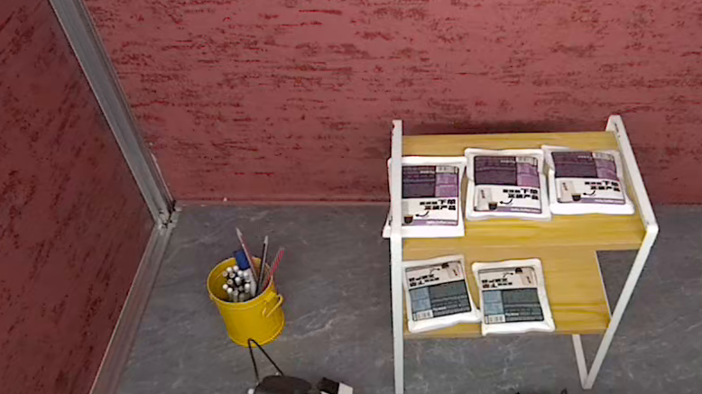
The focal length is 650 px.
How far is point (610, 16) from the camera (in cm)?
97.0
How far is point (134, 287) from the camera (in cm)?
117.6
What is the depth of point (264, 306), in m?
0.979
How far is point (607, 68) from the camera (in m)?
1.041
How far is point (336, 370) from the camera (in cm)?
101.6
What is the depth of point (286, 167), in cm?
120.9
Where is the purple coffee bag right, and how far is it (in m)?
(432, 186), 0.770 m
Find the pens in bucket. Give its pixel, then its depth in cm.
(248, 276), 100.0 cm
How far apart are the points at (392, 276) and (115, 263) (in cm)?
62.6
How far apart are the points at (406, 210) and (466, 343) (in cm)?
35.8
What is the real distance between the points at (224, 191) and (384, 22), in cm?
48.8
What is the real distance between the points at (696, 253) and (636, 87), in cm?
32.2
